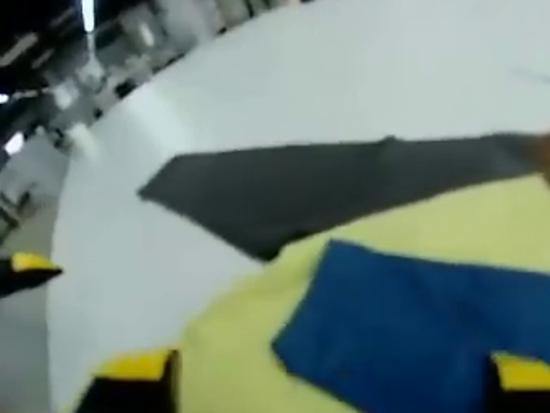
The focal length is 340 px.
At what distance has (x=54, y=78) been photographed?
4.622m

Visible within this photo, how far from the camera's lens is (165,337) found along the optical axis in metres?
0.234

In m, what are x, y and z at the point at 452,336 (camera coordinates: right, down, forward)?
(0.084, 0.064, 0.140)

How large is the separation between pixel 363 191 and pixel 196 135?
13.88 inches

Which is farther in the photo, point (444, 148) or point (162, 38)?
point (162, 38)

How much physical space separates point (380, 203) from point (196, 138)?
357mm

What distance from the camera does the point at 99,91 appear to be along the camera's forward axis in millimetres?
4700

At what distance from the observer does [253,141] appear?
0.409m

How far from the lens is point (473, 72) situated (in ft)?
1.048

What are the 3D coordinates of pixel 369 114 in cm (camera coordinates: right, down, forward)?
(9.9, -9.8, 34.0)

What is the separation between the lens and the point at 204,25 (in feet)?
17.295

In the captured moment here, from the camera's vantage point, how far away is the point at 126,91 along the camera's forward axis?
4823mm

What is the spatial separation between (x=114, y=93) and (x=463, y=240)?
5.554 metres

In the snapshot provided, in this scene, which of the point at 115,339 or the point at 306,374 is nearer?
the point at 306,374

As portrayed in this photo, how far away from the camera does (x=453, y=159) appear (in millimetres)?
228

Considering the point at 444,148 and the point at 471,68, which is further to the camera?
the point at 471,68

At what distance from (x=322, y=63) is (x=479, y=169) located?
39.1cm

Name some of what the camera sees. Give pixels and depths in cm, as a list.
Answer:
- blue sleeve [523, 323]: 12.4 cm
